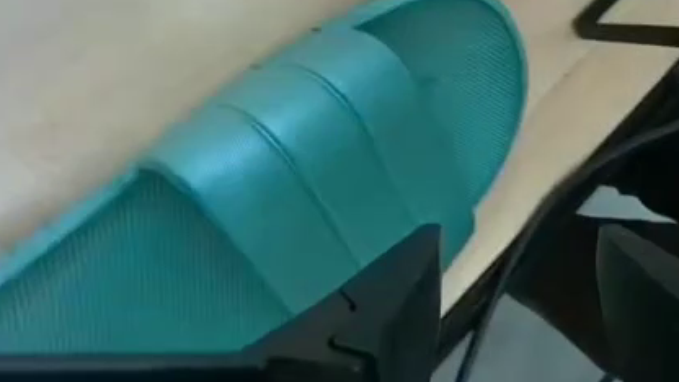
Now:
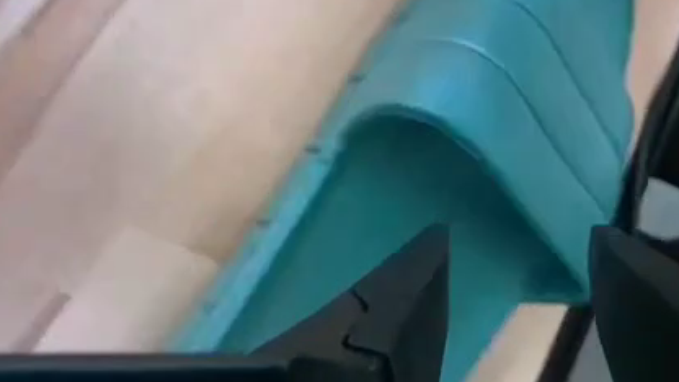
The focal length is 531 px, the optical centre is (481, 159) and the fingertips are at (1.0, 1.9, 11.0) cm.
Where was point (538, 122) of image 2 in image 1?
[331, 230]
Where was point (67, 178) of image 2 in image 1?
out of view
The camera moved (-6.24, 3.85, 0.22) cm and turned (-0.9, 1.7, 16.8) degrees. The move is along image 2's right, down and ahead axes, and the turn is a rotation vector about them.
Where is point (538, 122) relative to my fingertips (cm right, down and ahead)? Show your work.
Match in image 1: (331, 230)
Lens distortion: small
Without the rotation = (331, 230) rotated by (0.9, -1.7, -16.8) degrees = (340, 265)
Shift in x = 340 - 538 = -198 px
Pixels from centre = 340 - 481 = -141 px
Depth = (focal length * move right - pixels from centre * move ahead) / shift = (531 * (-6.24) - (-141) * 0.22) / (-198) = (-3313.44 - (-31.02)) / (-198) = -3282.42 / (-198) = 16.6 cm
Right of the camera = (x - centre x) * depth / focal length = (538 - 481) * 16.6 / 531 = 1.8 cm
Down from the camera = (y - centre y) * depth / focal length = (122 - 159) * 16.6 / 531 = -1.2 cm
Offset = (right, down, depth) - fingertips = (1.8, -1.2, 16.6) - (1.0, 1.9, 11.0) = (0.8, -3.1, 5.6) cm
Is that point where the fingertips would close? no
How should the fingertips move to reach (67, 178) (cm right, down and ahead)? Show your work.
Match in image 1: out of view, so can't triangulate
Depth by eye ≈ 13.5 cm
Right of the camera ≈ -10.7 cm
Down from the camera ≈ 0.5 cm
Offset = (right, down, depth) - fingertips = (-10.7, 0.5, 13.5) - (1.0, 1.9, 11.0) = (-11.7, -1.4, 2.5) cm
Is that point where the fingertips would close? no
